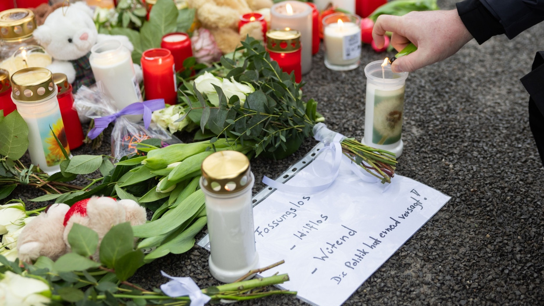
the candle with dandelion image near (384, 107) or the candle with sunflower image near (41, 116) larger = The candle with sunflower image.
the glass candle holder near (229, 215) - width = 56 mm.
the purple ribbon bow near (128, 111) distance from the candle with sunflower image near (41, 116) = 148 mm.
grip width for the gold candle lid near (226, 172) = 59 mm.
